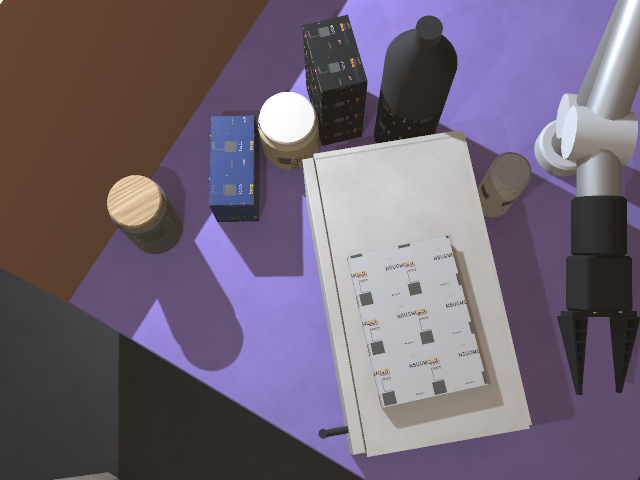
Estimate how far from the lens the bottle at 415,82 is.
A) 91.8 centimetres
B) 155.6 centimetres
A)
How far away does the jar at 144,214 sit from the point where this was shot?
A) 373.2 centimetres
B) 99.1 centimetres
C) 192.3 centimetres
B)
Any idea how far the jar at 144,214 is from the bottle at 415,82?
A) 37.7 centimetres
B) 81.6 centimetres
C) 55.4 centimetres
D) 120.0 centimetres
A)
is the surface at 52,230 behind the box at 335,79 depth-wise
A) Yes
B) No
A)
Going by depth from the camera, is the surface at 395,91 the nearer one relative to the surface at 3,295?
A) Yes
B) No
A)
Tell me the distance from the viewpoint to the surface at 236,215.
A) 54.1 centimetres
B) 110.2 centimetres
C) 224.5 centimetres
B)
